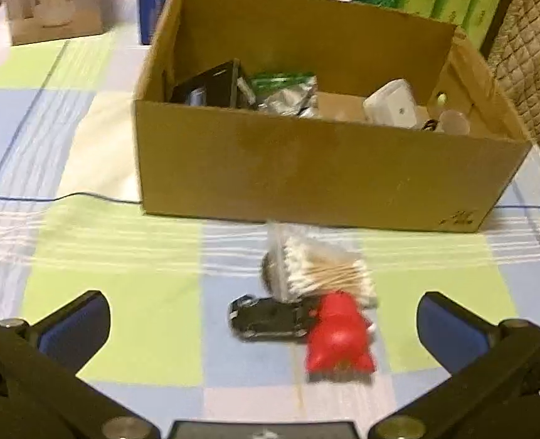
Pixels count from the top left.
How far away from the viewer does the surface at (105, 268) sit?
A: 37.4 cm
B: 68.1 cm
A
How far away from the viewer does the surface at (58, 227) sit?
A: 61.4 cm
B: 38.7 cm
B
How far away from the viewer does the surface at (300, 246) sit?
A: 37.8 cm
B: 76.5 cm
A
